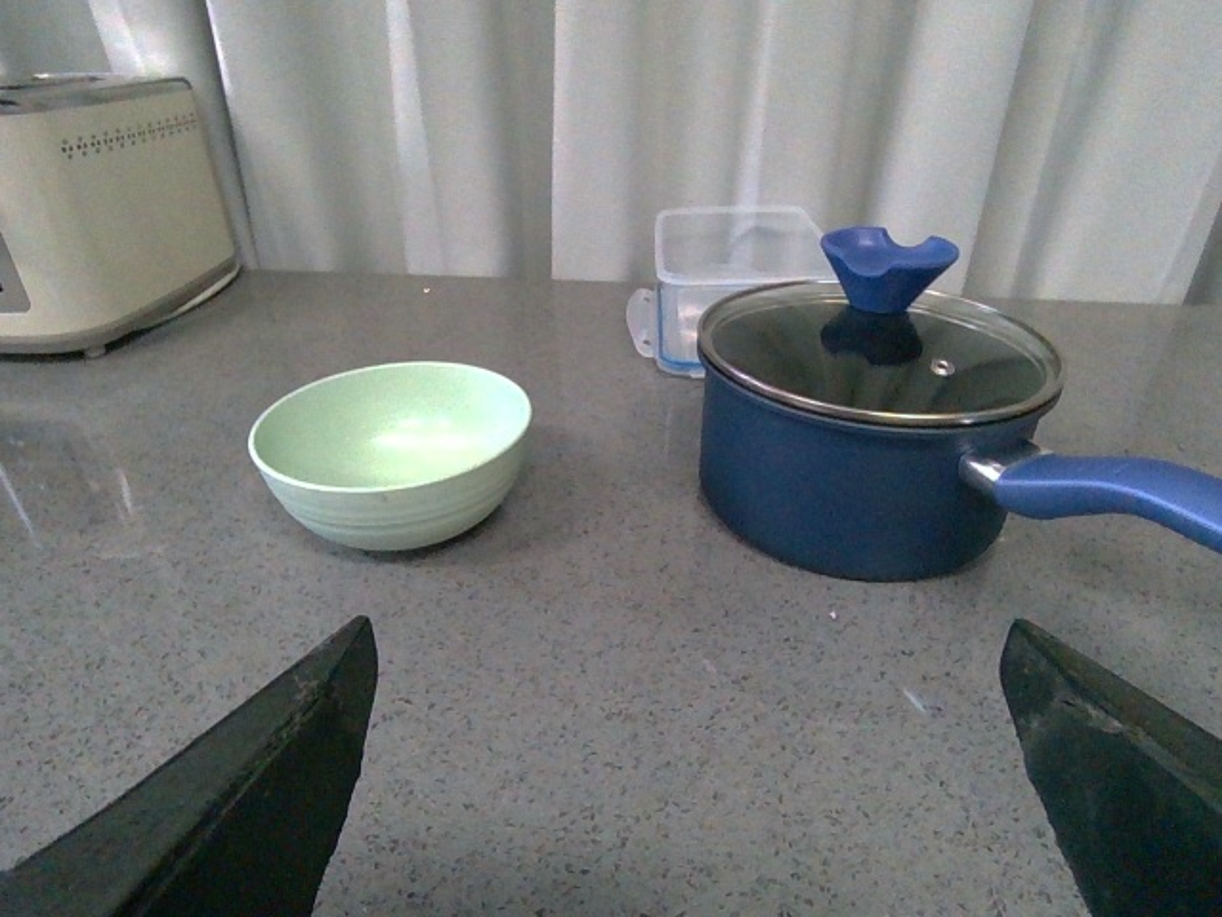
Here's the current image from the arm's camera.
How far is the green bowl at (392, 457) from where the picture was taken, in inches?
16.7 in
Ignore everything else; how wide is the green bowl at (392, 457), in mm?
124 mm
